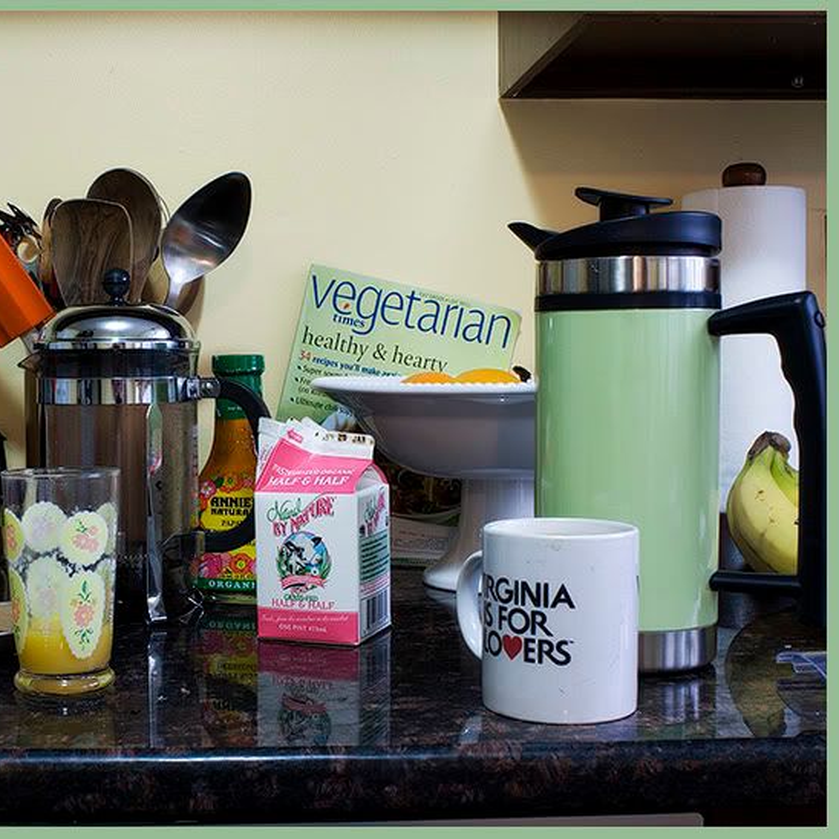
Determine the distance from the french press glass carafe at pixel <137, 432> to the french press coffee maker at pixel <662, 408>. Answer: 332 millimetres
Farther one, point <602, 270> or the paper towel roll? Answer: The paper towel roll
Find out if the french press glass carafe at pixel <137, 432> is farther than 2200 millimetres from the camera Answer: Nope
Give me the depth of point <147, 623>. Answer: 1152 millimetres
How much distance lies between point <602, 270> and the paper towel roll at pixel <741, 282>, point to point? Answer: 353 millimetres
